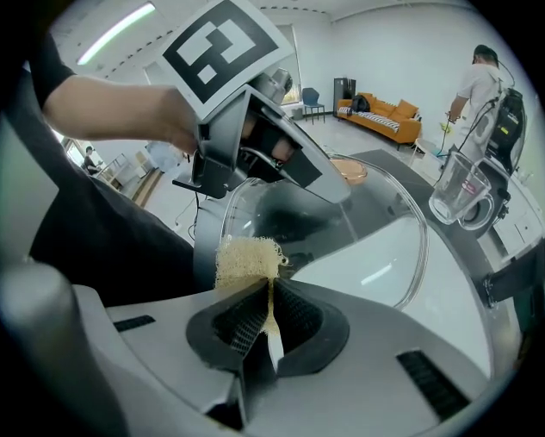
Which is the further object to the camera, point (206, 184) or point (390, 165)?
point (390, 165)

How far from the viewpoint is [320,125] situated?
2397 millimetres

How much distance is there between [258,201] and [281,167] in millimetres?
119

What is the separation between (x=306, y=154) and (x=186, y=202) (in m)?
1.884

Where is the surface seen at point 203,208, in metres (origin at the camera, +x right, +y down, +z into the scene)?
(-0.144, -0.021, 0.253)

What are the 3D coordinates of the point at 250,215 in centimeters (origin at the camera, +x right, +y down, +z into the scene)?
(-3.4, -0.4, 20.6)

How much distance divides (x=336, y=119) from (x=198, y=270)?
3892 mm

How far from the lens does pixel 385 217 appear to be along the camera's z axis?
16.0 cm

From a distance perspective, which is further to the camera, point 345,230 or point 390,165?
point 390,165

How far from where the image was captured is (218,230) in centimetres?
21.0

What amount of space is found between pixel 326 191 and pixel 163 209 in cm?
221.6

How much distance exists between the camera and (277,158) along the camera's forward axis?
0.103 meters

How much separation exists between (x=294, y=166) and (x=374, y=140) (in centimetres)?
278.7

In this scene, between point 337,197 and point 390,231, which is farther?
point 390,231

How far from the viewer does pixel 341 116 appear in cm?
224.8

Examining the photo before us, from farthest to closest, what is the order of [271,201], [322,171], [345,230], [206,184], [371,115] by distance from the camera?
[371,115] > [271,201] > [345,230] > [206,184] > [322,171]

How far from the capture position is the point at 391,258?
12.8 centimetres

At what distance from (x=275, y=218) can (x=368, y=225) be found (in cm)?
13.7

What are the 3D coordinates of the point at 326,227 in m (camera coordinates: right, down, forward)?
(0.074, 0.012, 0.170)

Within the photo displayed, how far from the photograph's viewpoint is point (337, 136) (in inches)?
77.18

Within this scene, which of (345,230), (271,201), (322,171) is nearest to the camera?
(322,171)

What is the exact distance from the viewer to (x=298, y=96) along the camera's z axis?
2615mm

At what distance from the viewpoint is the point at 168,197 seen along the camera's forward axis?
174.9 cm
